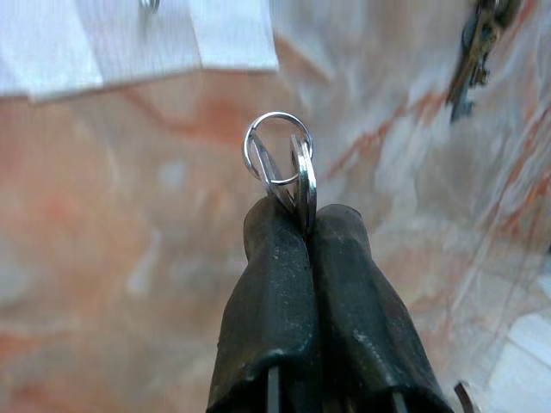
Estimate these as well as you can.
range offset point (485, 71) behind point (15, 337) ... 98 mm
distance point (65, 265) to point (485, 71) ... 261 mm
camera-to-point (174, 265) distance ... 155 mm
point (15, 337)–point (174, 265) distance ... 62 mm
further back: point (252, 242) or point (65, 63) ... point (65, 63)
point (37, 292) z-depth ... 125 mm
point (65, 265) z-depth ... 128 mm
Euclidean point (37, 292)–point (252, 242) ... 96 mm
